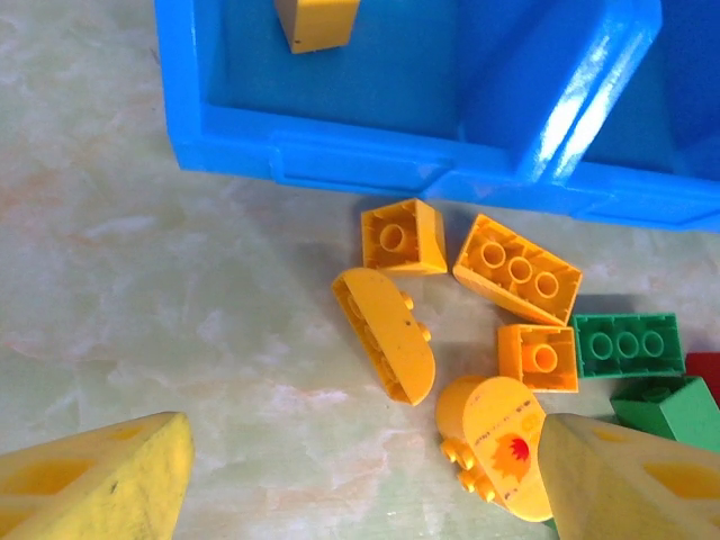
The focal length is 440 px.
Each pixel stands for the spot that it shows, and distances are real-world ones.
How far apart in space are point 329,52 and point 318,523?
0.779ft

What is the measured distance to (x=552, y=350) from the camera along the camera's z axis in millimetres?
216

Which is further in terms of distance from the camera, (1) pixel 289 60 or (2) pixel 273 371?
(1) pixel 289 60

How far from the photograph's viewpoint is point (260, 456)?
19.5cm

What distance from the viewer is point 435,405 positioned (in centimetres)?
21.8

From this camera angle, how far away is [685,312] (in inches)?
10.45

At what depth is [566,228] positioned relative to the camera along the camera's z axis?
0.847ft

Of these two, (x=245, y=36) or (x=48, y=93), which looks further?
(x=245, y=36)

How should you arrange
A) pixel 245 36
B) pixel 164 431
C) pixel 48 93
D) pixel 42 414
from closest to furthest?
1. pixel 164 431
2. pixel 42 414
3. pixel 48 93
4. pixel 245 36

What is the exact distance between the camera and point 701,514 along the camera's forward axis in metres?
0.056

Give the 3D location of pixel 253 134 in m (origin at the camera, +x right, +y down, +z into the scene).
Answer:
(-0.040, -0.051, 0.166)

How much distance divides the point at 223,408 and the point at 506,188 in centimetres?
16.0

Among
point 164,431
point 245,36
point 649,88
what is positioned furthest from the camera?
point 649,88

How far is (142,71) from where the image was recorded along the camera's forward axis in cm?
21.9

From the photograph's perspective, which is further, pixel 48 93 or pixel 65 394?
pixel 48 93

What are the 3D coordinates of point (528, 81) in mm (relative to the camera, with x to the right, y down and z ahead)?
(75, -84, 196)

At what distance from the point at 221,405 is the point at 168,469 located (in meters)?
0.117

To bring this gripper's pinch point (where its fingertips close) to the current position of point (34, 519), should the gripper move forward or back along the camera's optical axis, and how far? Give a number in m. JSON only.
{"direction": "back", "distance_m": 0.040}

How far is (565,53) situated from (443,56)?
101 millimetres

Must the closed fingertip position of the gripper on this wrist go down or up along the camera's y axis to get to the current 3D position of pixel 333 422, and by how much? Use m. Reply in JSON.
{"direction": "down", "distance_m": 0.041}

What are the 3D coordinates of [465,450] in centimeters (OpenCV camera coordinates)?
(4.6, 7.8, 19.1)

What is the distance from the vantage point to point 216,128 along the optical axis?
161mm

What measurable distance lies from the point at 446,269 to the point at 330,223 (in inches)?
2.47

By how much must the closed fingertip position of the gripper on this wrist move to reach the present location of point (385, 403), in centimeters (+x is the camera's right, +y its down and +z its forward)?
(1.1, 3.5, 11.8)

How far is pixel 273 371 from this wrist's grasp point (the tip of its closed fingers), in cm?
11.8

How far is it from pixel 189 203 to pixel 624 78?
190 millimetres

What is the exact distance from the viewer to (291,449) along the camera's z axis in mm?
199
